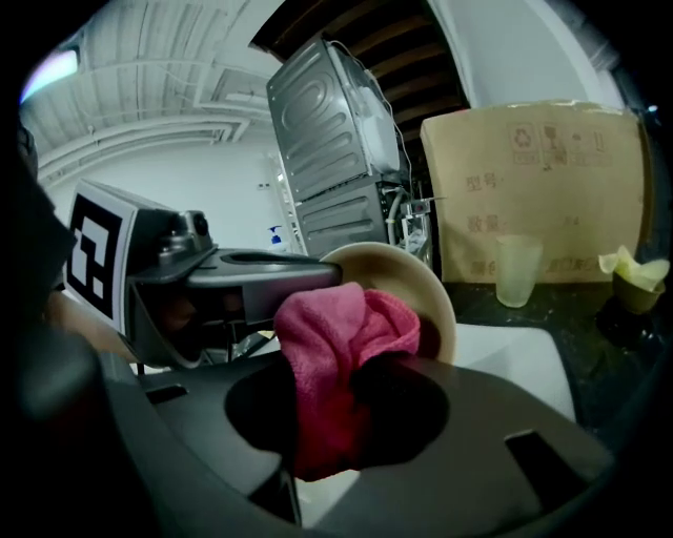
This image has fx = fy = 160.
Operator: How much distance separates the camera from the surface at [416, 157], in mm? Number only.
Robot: 1595
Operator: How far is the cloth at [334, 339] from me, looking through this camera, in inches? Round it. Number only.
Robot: 3
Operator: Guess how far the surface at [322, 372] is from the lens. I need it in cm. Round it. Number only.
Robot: 7
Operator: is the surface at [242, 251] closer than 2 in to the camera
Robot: no
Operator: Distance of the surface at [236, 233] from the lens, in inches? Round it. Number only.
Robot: 73
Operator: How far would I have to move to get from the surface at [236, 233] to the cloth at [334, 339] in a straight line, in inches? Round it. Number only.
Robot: 89
